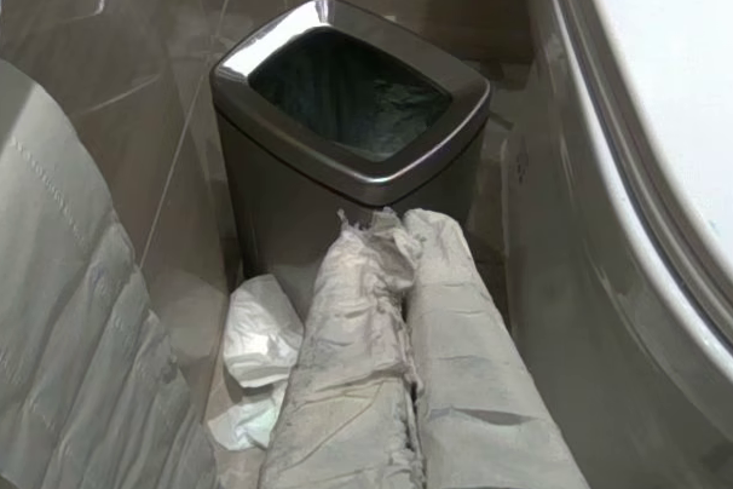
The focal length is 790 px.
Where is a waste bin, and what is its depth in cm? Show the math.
Location: (350, 109)
Edges: (232, 200), (464, 65)
Span in the image = √((464 − 232)² + (200 − 65)²) = 268 px
True span ≈ 25.4 cm
Distance = focal length × true span ÷ span in the image = 790 × 25.4 ÷ 268 = 74.9 cm
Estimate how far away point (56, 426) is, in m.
0.264
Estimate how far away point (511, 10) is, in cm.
107.3
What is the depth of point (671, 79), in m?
0.449
